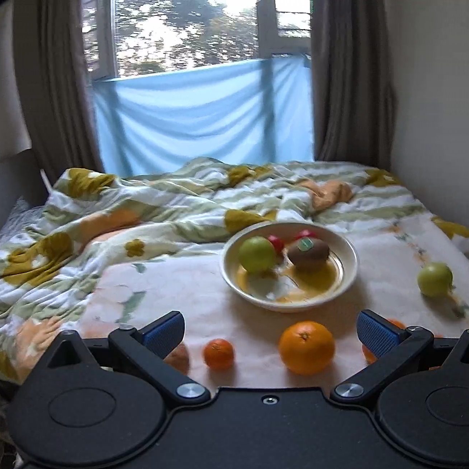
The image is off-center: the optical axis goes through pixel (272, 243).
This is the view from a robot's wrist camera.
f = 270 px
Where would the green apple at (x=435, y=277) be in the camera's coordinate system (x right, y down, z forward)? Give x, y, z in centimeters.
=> (22.6, 3.5, 31.8)
